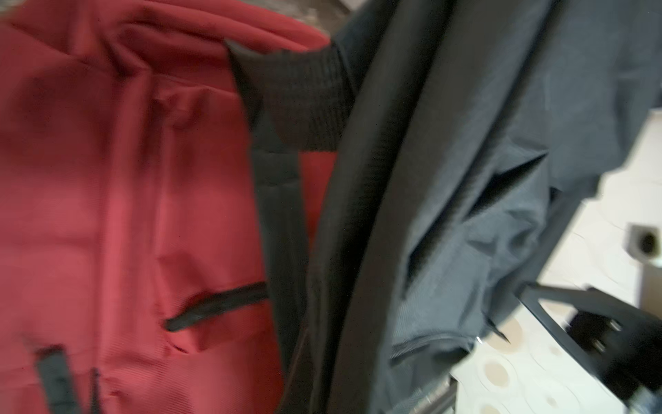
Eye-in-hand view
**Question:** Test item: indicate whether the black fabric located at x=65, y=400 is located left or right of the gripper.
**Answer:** left

